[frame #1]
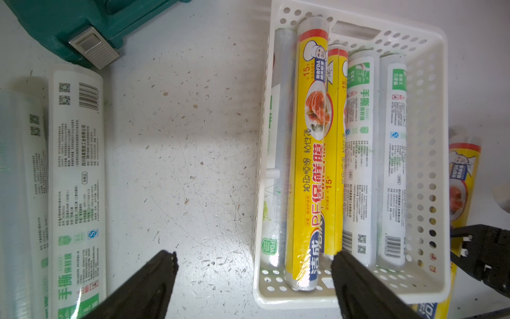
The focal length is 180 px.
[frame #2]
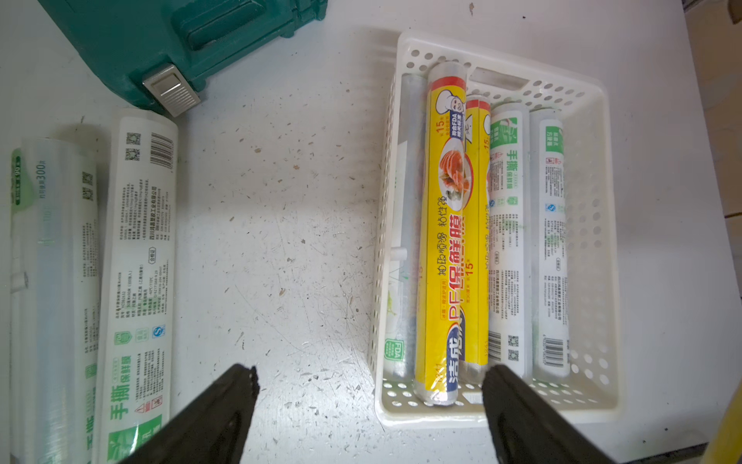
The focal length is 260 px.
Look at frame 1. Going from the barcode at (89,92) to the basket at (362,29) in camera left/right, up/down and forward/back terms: 13.6 in right, 3.8 in up and 1.5 in forward.
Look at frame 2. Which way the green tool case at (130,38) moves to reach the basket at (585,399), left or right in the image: right.
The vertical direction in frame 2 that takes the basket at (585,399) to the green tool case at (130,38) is up.
